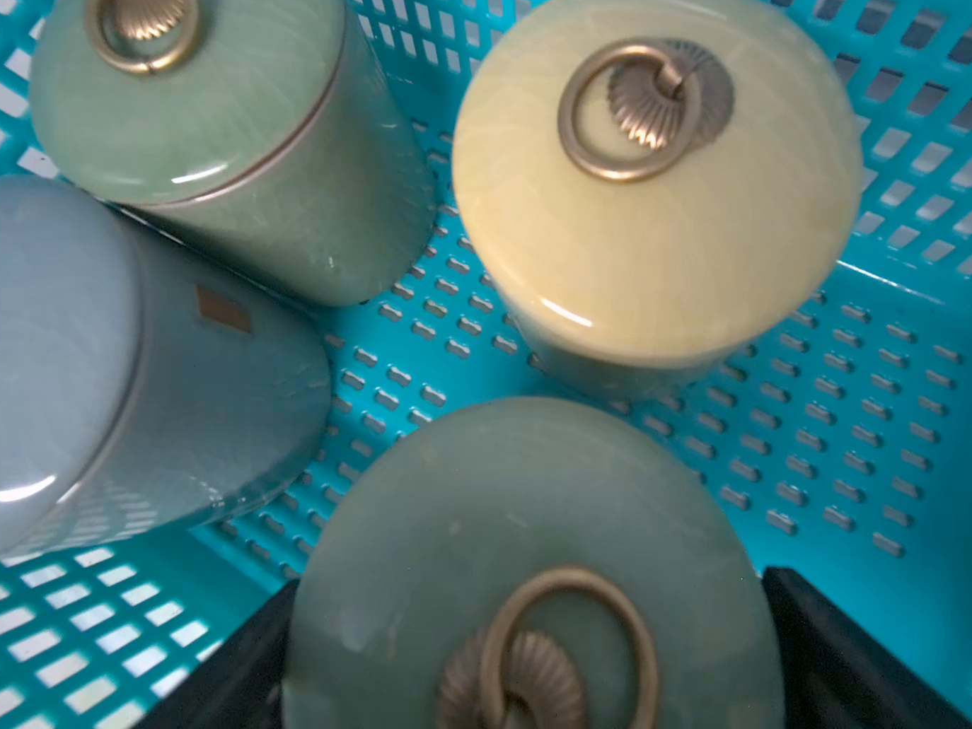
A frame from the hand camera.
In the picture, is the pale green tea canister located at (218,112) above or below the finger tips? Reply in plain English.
In the picture, the pale green tea canister located at (218,112) is above the finger tips.
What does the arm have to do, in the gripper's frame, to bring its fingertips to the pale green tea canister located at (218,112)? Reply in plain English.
Looks like 6.8 cm to the left, 7.9 cm up and 4.8 cm forward.
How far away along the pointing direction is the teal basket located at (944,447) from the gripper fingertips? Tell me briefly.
6.2 cm from the fingertips.
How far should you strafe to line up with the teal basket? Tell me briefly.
Maybe 13.8 cm to the right.
